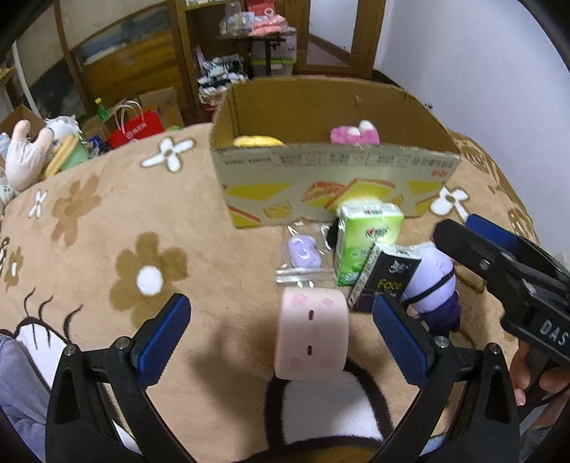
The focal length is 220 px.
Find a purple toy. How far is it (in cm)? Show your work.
Pixel: (303, 254)
Endpoints: (300, 234), (307, 268)
Apparent span = √((307 - 300)² + (268 - 234)²) = 35 px
True span ≈ 3.5 cm
Distance from the camera = focal length · true span / apparent span = 220 · 3.5 / 35 = 22.0 cm
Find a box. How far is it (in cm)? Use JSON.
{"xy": [271, 185], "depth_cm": 18.4}
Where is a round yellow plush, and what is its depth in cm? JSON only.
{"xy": [256, 139], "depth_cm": 23.5}
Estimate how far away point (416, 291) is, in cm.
17.0
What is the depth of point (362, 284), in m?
0.17
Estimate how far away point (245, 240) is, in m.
0.23
